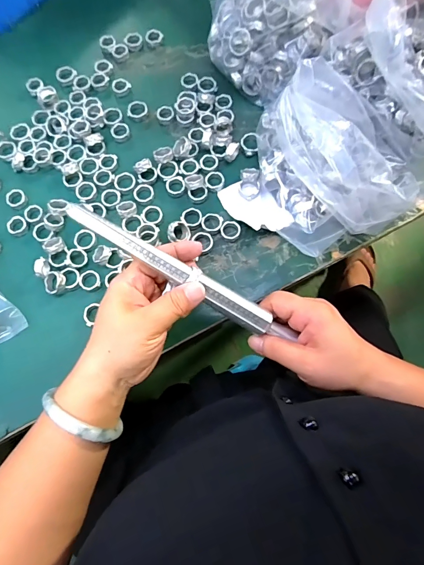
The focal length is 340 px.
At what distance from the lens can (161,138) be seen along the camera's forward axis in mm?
405

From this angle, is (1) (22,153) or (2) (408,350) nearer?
(1) (22,153)

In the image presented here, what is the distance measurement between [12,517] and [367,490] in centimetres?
23.2

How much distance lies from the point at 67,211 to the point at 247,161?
8.05 inches

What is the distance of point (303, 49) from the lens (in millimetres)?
372

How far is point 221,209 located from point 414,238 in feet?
3.272

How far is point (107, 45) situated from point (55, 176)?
0.189 meters

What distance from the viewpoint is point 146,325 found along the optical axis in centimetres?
24.5

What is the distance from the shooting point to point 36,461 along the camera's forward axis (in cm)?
24.0

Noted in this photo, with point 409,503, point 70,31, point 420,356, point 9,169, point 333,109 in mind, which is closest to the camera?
point 409,503

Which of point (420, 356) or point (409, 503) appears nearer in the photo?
point (409, 503)

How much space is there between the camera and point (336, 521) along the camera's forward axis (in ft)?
0.512

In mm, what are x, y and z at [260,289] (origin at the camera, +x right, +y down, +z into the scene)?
(48, 7, 345)

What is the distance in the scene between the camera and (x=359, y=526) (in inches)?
6.11

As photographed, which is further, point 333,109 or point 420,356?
point 420,356

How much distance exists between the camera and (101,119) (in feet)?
1.308

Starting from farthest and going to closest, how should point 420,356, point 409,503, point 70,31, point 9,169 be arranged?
point 420,356 > point 70,31 > point 9,169 > point 409,503

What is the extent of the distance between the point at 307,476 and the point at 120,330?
0.492 ft

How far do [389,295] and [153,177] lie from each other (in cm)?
101.4

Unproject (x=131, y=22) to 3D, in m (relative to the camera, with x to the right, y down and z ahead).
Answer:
(-0.108, -0.339, 0.461)

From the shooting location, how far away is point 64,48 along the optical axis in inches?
17.47

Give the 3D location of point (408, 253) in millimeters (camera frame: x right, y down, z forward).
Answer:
(623, -89, 1134)

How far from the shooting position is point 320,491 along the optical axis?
168 mm
